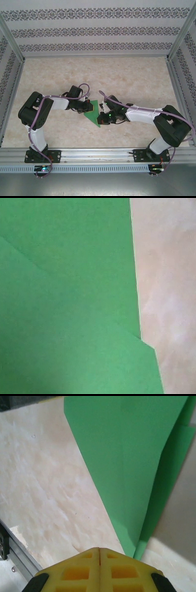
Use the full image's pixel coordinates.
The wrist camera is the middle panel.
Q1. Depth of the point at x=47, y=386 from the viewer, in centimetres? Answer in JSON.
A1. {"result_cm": 8.1}

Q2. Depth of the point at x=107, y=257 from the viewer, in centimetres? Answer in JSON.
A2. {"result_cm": 9.2}

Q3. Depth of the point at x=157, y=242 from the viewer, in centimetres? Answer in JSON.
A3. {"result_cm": 10.8}

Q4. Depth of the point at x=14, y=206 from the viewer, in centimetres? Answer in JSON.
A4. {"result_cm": 7.0}

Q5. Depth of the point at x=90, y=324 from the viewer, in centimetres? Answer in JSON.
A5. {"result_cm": 8.9}

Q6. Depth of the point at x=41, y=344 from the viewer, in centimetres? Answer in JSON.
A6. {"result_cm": 7.8}

